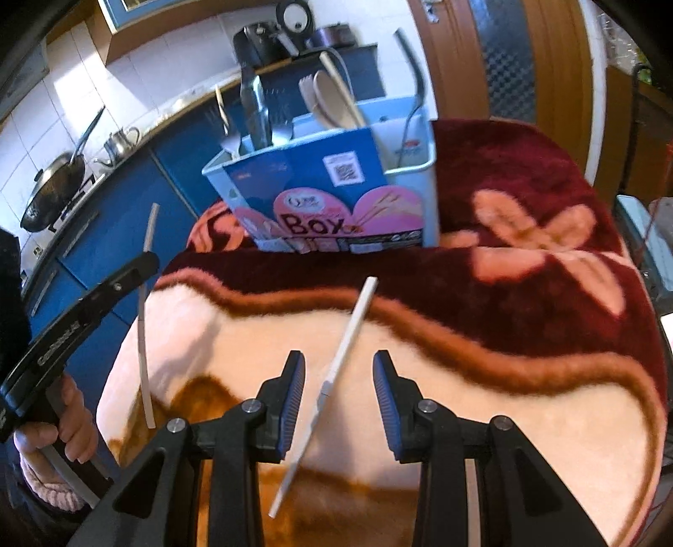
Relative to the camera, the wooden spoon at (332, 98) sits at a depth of 15 cm.
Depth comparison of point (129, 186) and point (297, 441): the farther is point (129, 186).
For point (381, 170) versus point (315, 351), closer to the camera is point (381, 170).
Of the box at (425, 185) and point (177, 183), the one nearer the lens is the box at (425, 185).
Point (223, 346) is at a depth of 20 cm.
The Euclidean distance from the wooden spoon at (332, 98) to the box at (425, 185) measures 10 cm.
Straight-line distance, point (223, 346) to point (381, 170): 18 cm.
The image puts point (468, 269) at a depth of 17 cm.
